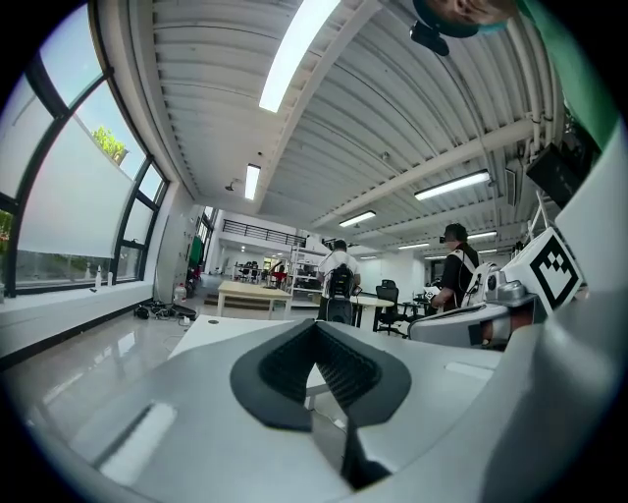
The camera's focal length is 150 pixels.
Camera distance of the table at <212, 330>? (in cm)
53.4
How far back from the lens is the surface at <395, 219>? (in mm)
3790
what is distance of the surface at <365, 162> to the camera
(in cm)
201.8
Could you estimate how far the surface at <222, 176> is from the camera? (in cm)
265.9
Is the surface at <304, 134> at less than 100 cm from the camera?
No.
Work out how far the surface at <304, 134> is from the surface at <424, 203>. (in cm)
283.7
